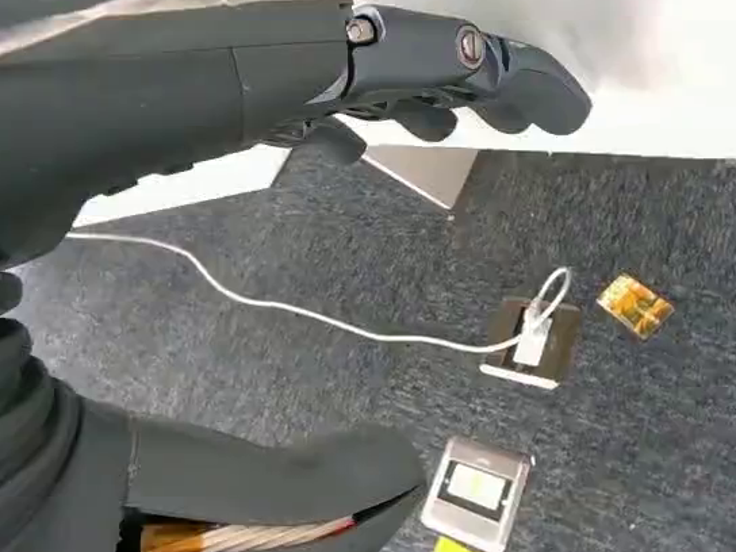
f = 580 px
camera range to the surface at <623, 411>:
0.651m
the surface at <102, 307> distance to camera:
1.343m
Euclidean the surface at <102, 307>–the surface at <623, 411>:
1.124m
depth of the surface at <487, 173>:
0.941m
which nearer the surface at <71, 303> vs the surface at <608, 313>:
the surface at <608, 313>
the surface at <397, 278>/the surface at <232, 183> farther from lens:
the surface at <232, 183>
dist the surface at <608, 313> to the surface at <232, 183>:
0.882m
